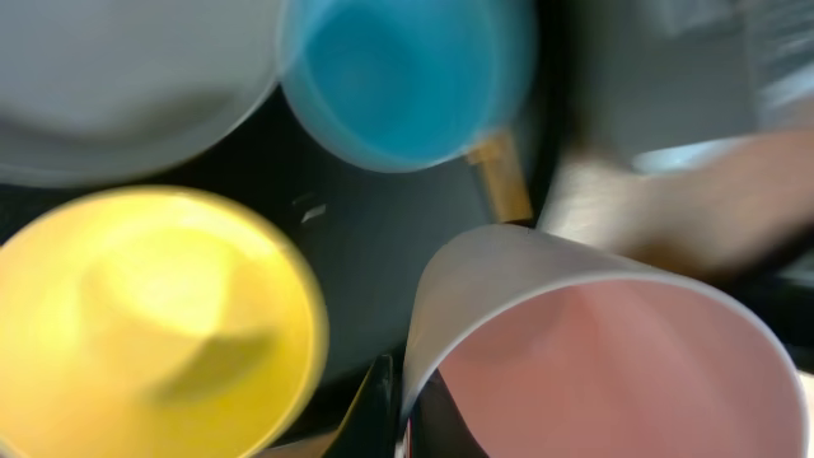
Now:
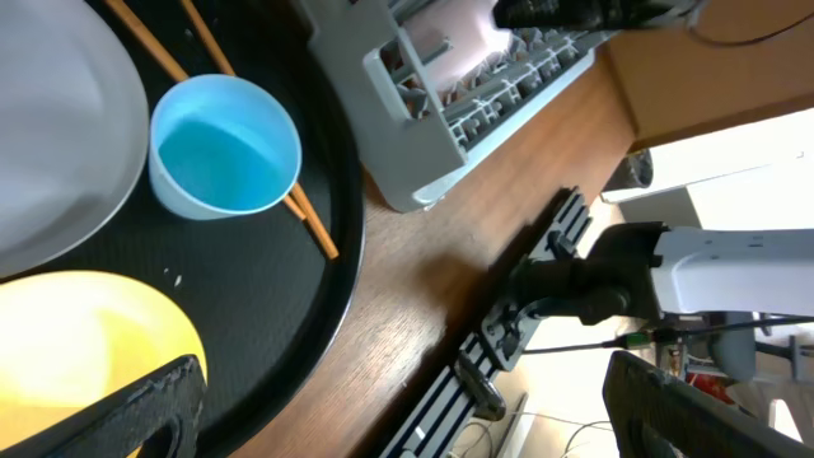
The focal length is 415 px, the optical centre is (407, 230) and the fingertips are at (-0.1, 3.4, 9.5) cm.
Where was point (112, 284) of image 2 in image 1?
[237, 224]
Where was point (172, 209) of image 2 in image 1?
[316, 137]
